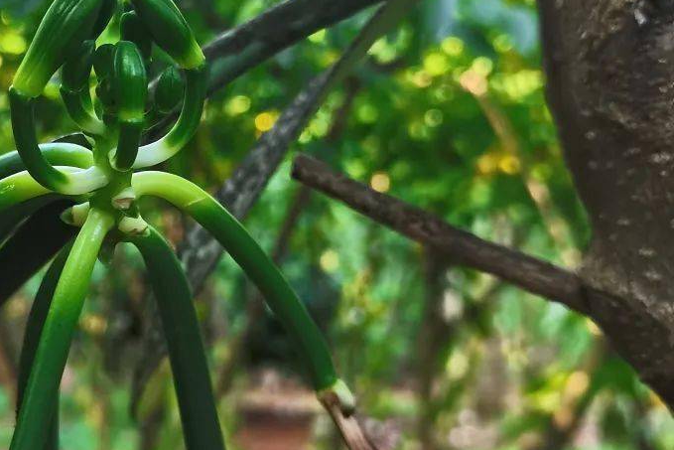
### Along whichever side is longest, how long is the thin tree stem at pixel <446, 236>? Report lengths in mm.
106

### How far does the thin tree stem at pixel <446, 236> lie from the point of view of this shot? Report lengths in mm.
458

